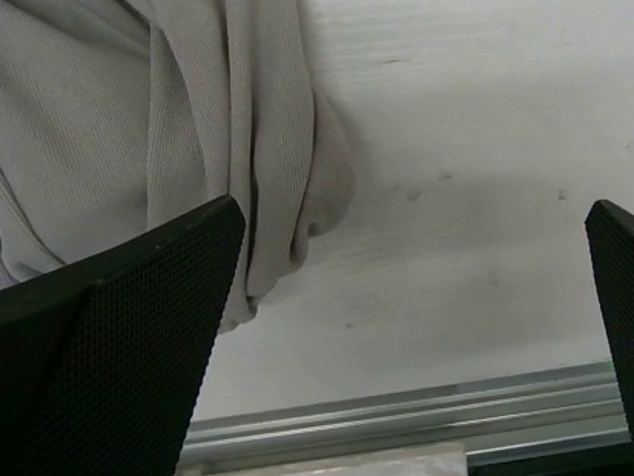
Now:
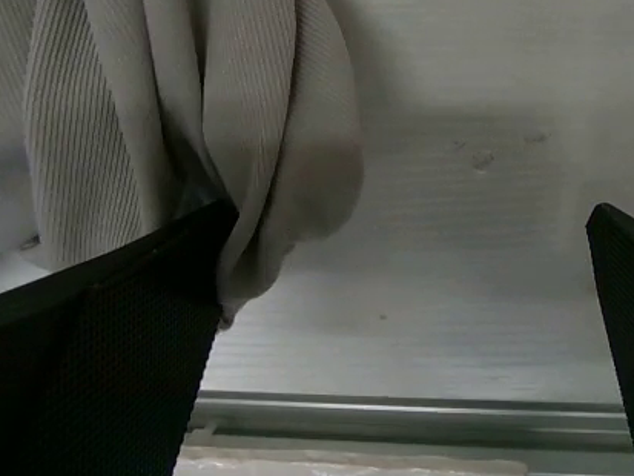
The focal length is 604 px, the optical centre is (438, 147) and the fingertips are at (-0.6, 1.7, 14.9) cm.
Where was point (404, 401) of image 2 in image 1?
[363, 403]
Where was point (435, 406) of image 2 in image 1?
[388, 409]
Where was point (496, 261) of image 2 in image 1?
[431, 273]
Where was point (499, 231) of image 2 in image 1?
[432, 249]
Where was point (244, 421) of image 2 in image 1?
[226, 463]
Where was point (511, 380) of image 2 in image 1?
[448, 369]
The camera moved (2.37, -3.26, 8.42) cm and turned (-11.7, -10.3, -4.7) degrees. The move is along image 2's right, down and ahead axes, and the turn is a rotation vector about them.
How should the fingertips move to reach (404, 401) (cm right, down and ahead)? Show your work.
Same point in image 1: (363, 403)
Lens distortion: small
Corrected for the turn = (363, 403) rotated by (11.7, 10.3, 4.7) degrees = (459, 264)
Disparity in y = 264 - 401 = -137 px
Pixels from centre = 264 - 147 = 117 px
Depth = (focal length * move down - pixels from centre * move ahead) / disparity = (604 * (-3.26) - 117 * 8.42) / (-137) = (-1969.04 - 985.14) / (-137) = -2954.18 / (-137) = 21.6 cm
Right of the camera = (x - centre x) * depth / focal length = (404 - 438) * 21.6 / 604 = -1.2 cm
Down from the camera = (y - centre y) * depth / focal length = (401 - 147) * 21.6 / 604 = 9.1 cm
Offset = (right, down, depth) - fingertips = (-1.2, 9.1, 21.6) - (-0.6, 1.7, 14.9) = (-0.6, 7.4, 6.7) cm
Between the fingers? no
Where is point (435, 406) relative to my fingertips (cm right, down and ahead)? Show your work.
Same point in image 1: (388, 409)
Lens distortion: small
Corrected for the turn = (388, 409) rotated by (11.7, 10.3, 4.7) degrees = (482, 272)
Disparity in y = 272 - 406 = -134 px
Pixels from centre = 272 - 147 = 125 px
Depth = (focal length * move down - pixels from centre * move ahead) / disparity = (604 * (-3.26) - 125 * 8.42) / (-134) = (-1969.04 - 1052.5) / (-134) = -3021.54 / (-134) = 22.5 cm
Right of the camera = (x - centre x) * depth / focal length = (435 - 438) * 22.5 / 604 = -0.1 cm
Down from the camera = (y - centre y) * depth / focal length = (406 - 147) * 22.5 / 604 = 9.6 cm
Offset = (right, down, depth) - fingertips = (-0.1, 9.6, 22.5) - (-0.6, 1.7, 14.9) = (0.5, 7.9, 7.6) cm
Between the fingers? no
